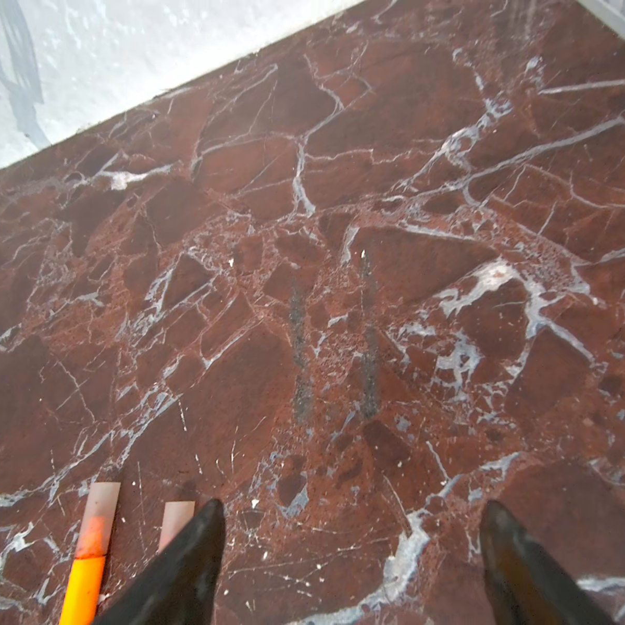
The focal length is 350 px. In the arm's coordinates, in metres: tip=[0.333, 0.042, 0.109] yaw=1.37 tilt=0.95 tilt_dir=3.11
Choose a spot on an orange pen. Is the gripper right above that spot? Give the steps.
Orange pen: at (83, 587)
Spot straight below the gripper: (390, 508)
Error right in the image: about -0.168 m
Error up in the image: about -0.034 m
Image right, in the arm's axes = (cos(yaw), sin(yaw)) = (cos(1.37), sin(1.37)) = (0.199, 0.980)
Image up, in the arm's axes = (-sin(yaw), cos(yaw)) = (-0.980, 0.199)
Move = error right * image right + error up * image up = -0.168 * (0.199, 0.980) + (-0.034) * (-0.980, 0.199) = (0.000, -0.171) m
Target = tip + move = (0.333, 0.042) + (0.000, -0.171) = (0.333, -0.129) m
Length of the move = sqrt(0.000^2 + (-0.171)^2) = 0.171 m
Lined up (within 0.02 m)? 0.171 >= 0.02, so no
